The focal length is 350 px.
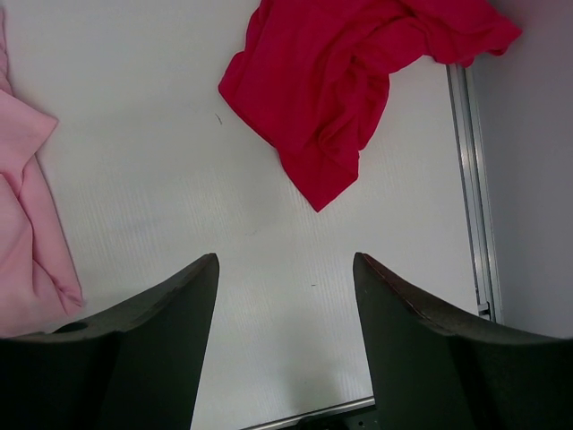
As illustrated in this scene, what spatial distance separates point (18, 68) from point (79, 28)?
8.3 centimetres

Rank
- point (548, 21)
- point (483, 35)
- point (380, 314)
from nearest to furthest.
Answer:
point (380, 314) → point (548, 21) → point (483, 35)

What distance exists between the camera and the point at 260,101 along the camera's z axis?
1.284 ft

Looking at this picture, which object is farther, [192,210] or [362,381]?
[362,381]

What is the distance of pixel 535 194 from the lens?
42.1 cm

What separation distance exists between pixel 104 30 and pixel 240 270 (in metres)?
0.323

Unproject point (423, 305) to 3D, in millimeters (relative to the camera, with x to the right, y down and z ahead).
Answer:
(35, 22, 88)

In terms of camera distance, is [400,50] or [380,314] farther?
[400,50]

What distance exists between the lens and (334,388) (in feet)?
1.602

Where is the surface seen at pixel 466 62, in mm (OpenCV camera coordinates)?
(227, -199, 439)

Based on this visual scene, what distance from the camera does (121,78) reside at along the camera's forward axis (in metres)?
0.405

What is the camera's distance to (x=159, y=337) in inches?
3.32

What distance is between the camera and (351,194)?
450 mm

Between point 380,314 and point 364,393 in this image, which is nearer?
point 380,314

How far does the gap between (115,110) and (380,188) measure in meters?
0.338

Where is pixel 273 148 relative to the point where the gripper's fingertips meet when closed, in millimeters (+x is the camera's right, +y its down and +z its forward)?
(-16, -106, 283)

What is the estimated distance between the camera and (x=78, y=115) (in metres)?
0.407

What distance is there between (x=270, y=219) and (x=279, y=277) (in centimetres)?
7.8

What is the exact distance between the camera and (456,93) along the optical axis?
1.477 ft

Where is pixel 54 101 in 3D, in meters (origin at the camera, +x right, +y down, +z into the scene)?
(-0.272, -0.137, 0.402)

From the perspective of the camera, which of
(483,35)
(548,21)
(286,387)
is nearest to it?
(548,21)

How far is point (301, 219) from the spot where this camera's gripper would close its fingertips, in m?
0.300

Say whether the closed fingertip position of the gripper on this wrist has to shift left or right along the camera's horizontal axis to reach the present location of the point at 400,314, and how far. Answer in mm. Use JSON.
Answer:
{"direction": "right", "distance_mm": 30}

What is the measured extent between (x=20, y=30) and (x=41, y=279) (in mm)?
284

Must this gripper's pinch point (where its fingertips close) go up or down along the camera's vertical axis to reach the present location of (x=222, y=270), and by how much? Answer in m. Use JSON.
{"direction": "down", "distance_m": 0.048}

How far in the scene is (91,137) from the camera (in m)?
0.411
